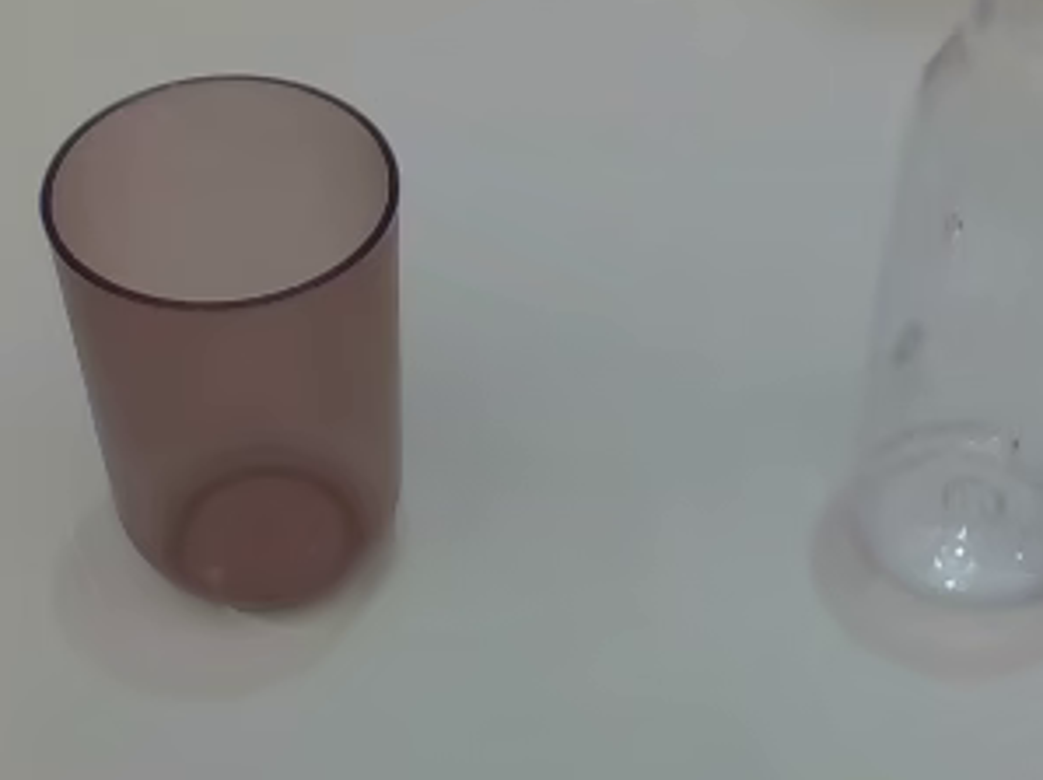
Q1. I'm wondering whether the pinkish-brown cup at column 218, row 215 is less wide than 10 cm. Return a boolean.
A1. true

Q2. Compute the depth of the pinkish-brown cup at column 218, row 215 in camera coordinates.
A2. 42 cm

